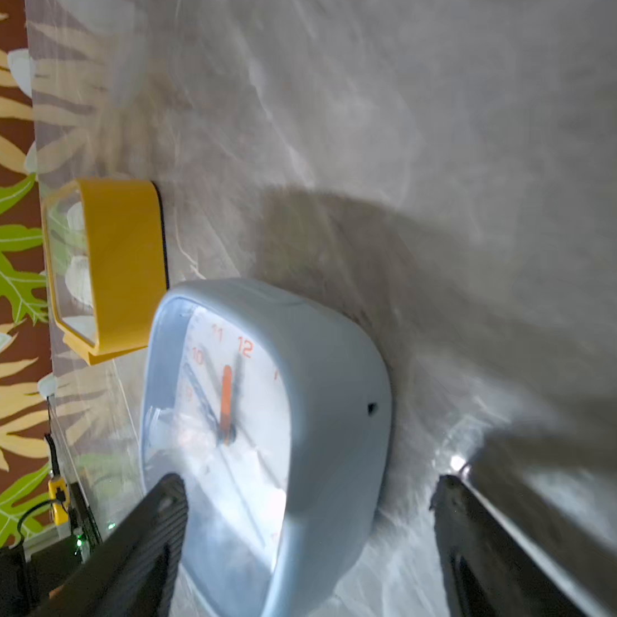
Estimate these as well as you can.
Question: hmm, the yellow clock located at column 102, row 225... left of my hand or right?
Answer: Left, that's it.

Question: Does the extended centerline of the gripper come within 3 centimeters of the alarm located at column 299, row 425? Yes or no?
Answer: yes

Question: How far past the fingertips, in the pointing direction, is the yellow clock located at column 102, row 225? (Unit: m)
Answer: Approximately 0.134 meters.

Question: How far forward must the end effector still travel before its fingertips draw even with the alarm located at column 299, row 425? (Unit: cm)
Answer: The alarm located at column 299, row 425: 0.5 centimeters.

